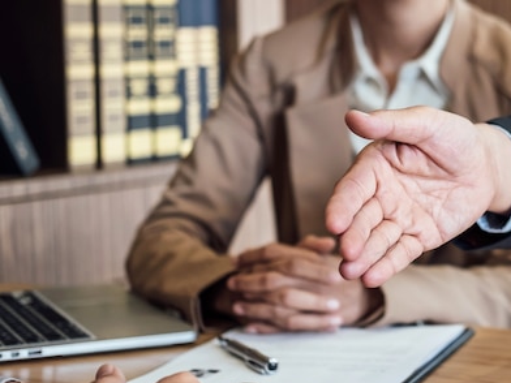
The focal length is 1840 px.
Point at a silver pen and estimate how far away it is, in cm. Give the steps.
Location: (249, 356)
Edge pixels: (218, 338), (275, 369)
Apparent size = sqrt((275 - 218)^2 + (369 - 338)^2) = 65 px
Physical size ≈ 6.1 cm
Depth = focal length * physical size / apparent size = 1840 * 6.1 / 65 = 172.7 cm
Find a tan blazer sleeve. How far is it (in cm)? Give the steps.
Location: (205, 197)
Edge pixels: (160, 301), (260, 46)
Apparent size = sqrt((260 - 160)^2 + (301 - 46)^2) = 274 px
Physical size ≈ 35.0 cm
Depth = focal length * physical size / apparent size = 1840 * 35.0 / 274 = 235.0 cm
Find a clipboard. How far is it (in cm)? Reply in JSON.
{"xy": [322, 371], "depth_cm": 169.0}
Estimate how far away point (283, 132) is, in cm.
239.0
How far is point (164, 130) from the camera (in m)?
2.961
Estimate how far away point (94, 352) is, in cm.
181.6
